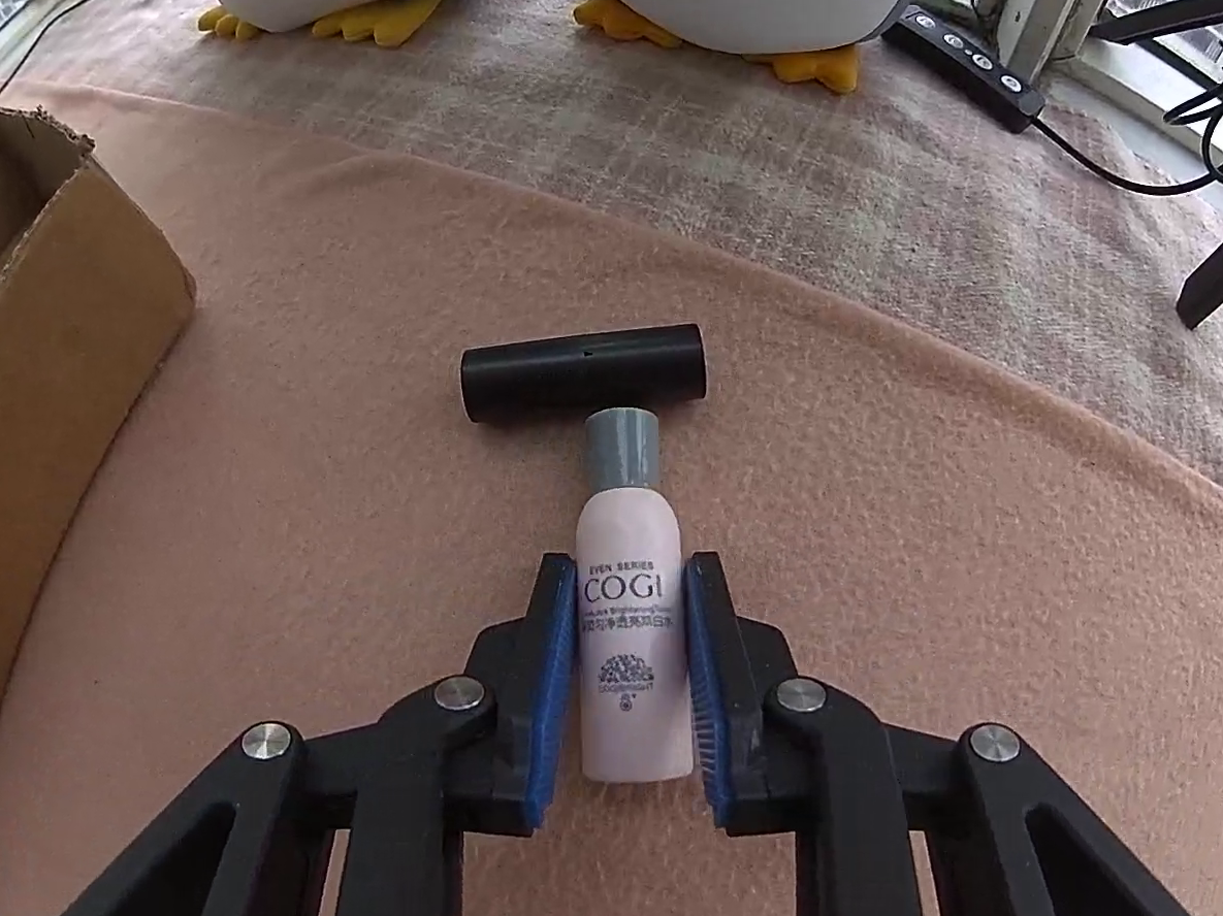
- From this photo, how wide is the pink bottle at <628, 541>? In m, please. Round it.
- 0.02 m
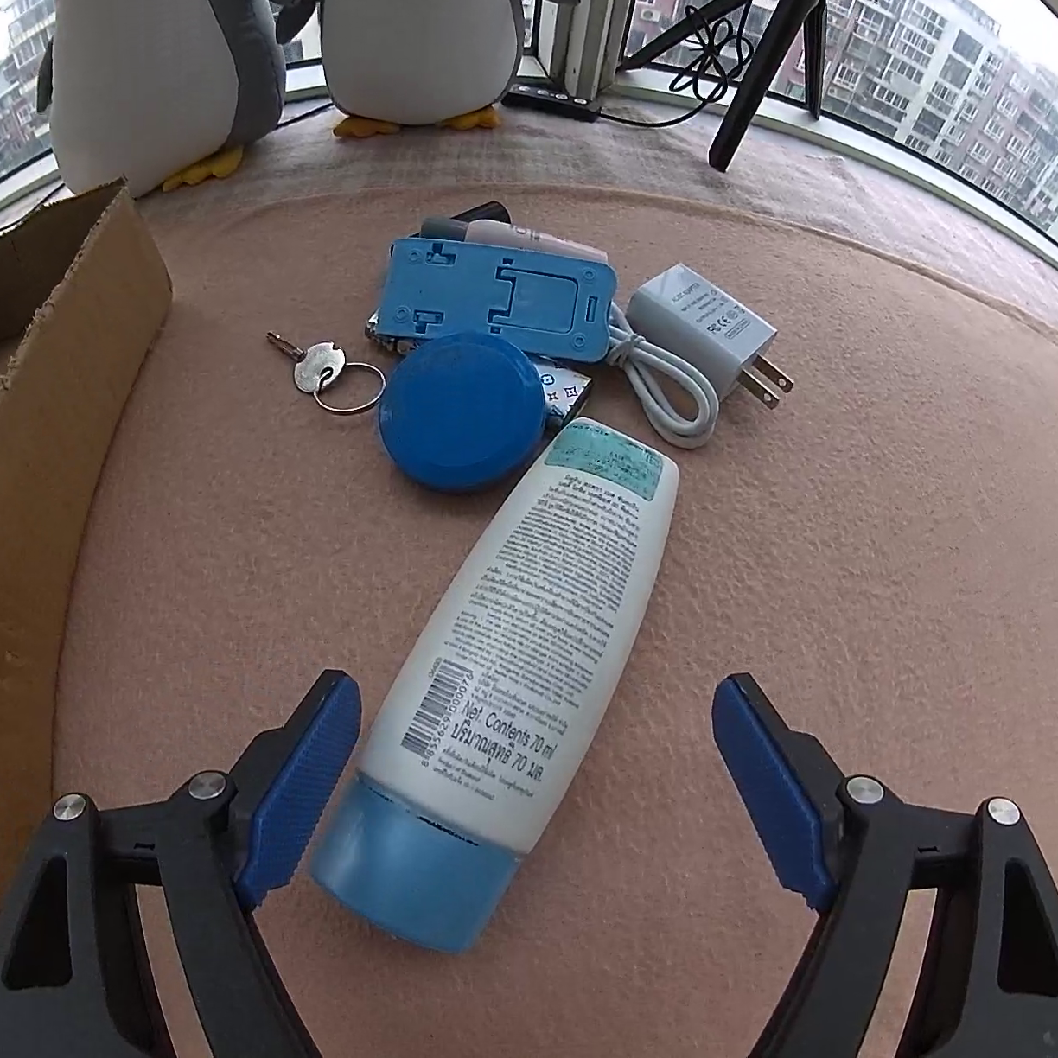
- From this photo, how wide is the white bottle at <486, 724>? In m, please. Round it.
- 0.05 m
